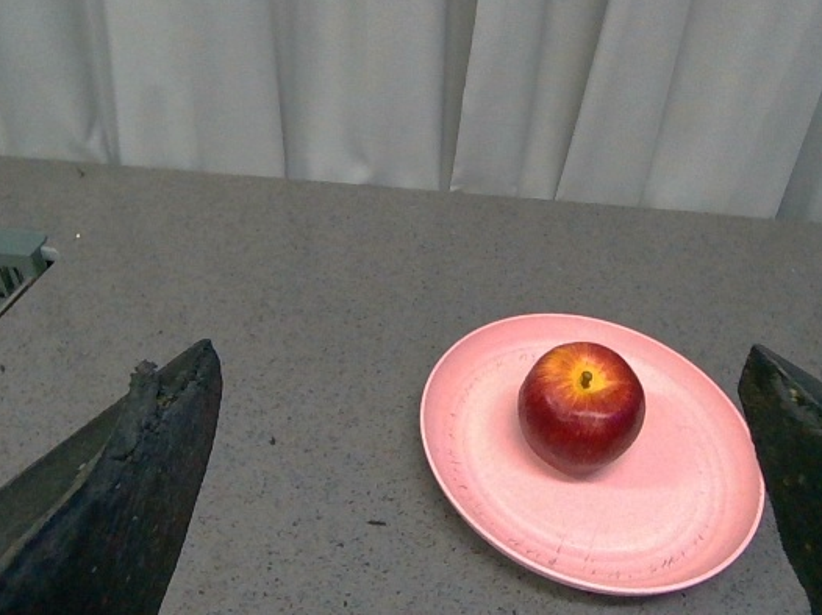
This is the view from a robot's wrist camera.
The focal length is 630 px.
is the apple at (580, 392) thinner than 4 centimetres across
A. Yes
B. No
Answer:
B.
